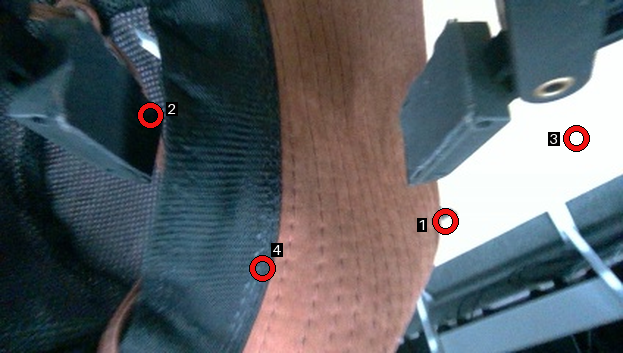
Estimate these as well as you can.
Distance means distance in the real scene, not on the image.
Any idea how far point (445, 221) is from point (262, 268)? Roughly 0.332 m in a straight line.
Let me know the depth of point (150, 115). Point (150, 115) sits about 0.095 m away.
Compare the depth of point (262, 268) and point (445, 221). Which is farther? Point (445, 221) lies farther out.
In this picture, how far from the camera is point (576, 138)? About 0.312 m.
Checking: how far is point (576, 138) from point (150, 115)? Roughly 0.378 m in a straight line.
